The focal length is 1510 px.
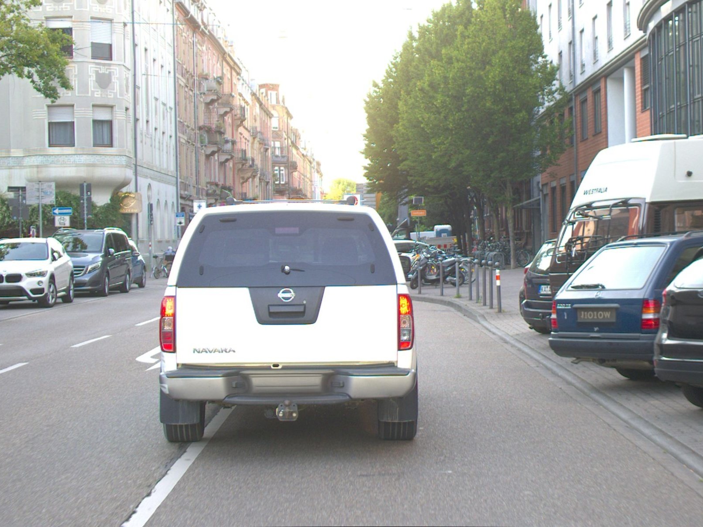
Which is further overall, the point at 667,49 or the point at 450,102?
the point at 450,102

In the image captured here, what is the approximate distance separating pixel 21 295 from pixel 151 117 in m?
40.9

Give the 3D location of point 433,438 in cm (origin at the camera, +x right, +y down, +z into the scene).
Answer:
(62, 132, 1137)

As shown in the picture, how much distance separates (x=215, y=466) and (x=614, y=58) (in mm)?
49043

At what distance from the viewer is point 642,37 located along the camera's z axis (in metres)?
50.7

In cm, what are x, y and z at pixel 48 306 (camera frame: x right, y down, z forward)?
(-666, 93, 3319)

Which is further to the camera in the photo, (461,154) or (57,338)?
(461,154)

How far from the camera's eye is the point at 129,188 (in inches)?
2564

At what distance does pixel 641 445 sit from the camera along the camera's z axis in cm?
1098

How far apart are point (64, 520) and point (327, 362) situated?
2288 mm

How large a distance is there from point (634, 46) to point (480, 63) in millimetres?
6185

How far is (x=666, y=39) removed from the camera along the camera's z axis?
41.5 metres

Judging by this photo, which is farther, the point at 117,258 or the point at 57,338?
the point at 117,258

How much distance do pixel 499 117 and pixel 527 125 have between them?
1.09 m

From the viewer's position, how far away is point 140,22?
65639mm

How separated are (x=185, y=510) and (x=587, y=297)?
680 centimetres

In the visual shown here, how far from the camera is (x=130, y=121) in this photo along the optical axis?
64.0 m

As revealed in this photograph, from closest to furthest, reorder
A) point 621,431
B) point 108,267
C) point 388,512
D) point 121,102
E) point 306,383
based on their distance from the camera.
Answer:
1. point 388,512
2. point 306,383
3. point 621,431
4. point 108,267
5. point 121,102

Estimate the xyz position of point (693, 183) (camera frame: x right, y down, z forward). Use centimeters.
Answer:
(380, -88, 1667)

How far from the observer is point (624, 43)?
181ft

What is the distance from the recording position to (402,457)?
34.0 feet

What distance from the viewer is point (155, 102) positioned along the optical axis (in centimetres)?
7389

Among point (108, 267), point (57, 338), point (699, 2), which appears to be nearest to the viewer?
point (57, 338)
